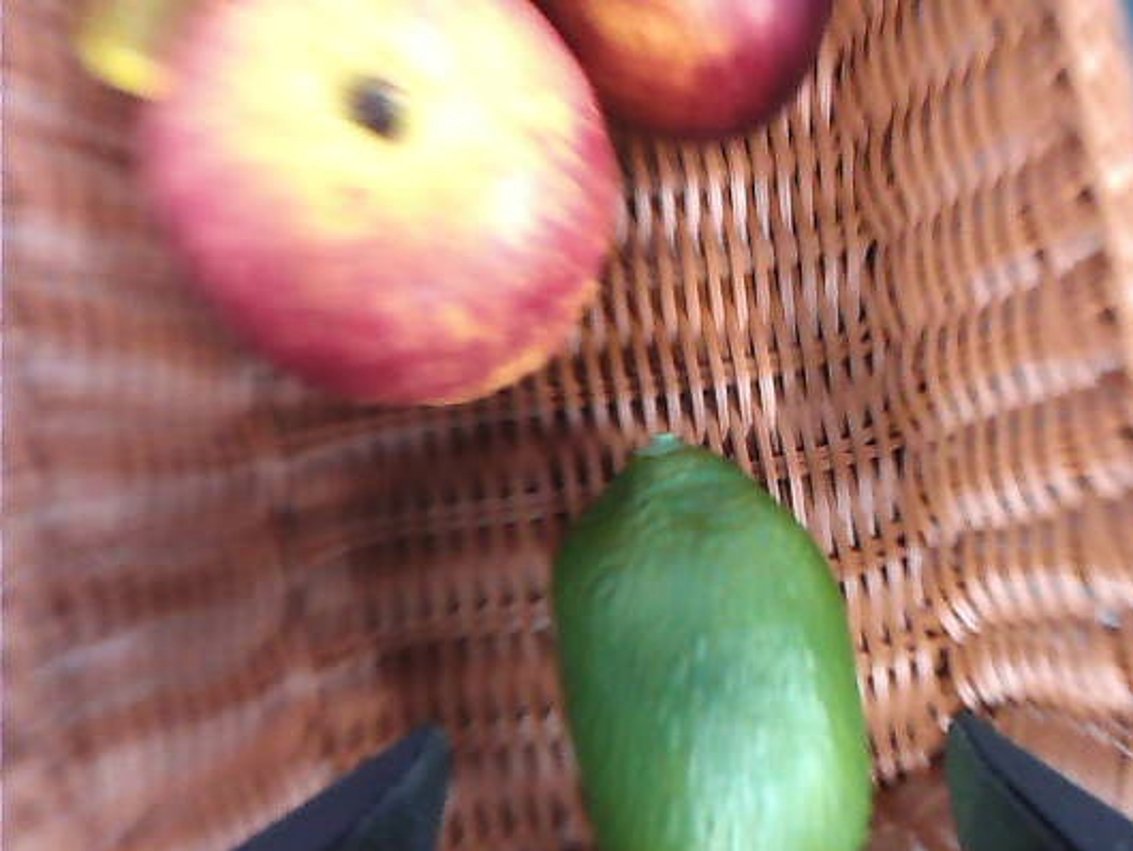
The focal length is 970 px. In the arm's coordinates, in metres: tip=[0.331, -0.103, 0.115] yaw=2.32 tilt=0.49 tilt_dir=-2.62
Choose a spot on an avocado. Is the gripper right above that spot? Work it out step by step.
Avocado: pixel (712, 695)
Spot straight below the gripper: (685, 726)
Error right in the image ≈ 0.004 m
Error up in the image ≈ 0.004 m
Image right, in the arm's axes = (cos(yaw), sin(yaw)) = (cos(2.32), sin(2.32)) = (-0.681, 0.732)
Image up, in the arm's axes = (-sin(yaw), cos(yaw)) = (-0.732, -0.681)
Move = error right · image right + error up · image up = 0.004 · (-0.681, 0.732) + 0.004 · (-0.732, -0.681) = (-0.006, 0.000) m
Target = tip + move = (0.331, -0.103) + (-0.006, 0.000) = (0.325, -0.103) m
Length of the move = √((-0.006)² + 0.000²) = 0.006 m
Lined up (within 0.02 m)? 0.006 < 0.02, so yes
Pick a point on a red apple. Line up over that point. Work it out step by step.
Red apple: pixel (375, 193)
Spot straight below the gripper: (685, 726)
Error right in the image ≈ -0.045 m
Error up in the image ≈ 0.076 m
Image right, in the arm's axes = (cos(yaw), sin(yaw)) = (cos(2.32), sin(2.32)) = (-0.681, 0.732)
Image up, in the arm's axes = (-sin(yaw), cos(yaw)) = (-0.732, -0.681)
Move = error right · image right + error up · image up = -0.045 · (-0.681, 0.732) + 0.076 · (-0.732, -0.681) = (-0.025, -0.085) m
Target = tip + move = (0.331, -0.103) + (-0.025, -0.085) = (0.306, -0.188) m
Length of the move = √((-0.025)² + (-0.085)²) = 0.089 m
Lined up before the move (within 0.02 m)? 0.089 ≥ 0.02, so no
